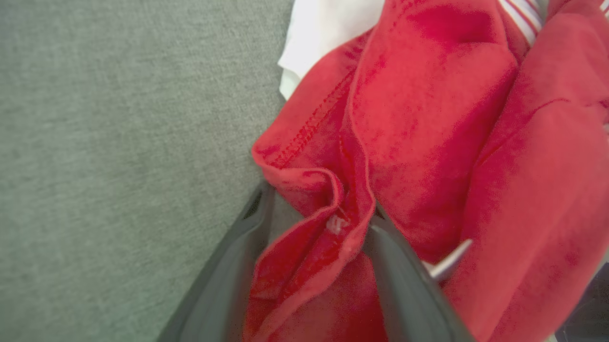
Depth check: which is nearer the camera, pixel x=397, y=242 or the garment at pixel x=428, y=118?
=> Pixel x=397, y=242.
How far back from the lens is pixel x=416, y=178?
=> ~10.6 centimeters.
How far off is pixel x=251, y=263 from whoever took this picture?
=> ~7.4 centimeters.
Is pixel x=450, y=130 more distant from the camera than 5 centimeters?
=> Yes.
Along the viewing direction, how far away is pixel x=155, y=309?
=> ~8.0 centimeters.
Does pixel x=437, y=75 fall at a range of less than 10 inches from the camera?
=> Yes.
